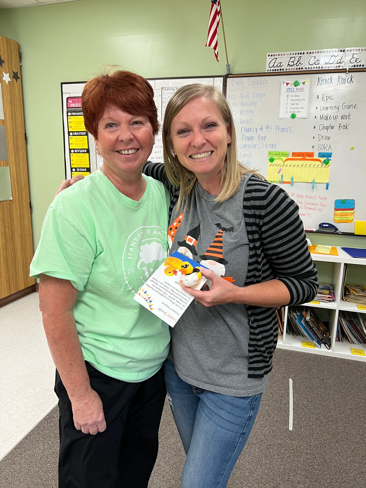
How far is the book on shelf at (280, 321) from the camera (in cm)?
298.6
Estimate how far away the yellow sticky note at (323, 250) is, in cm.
285.7
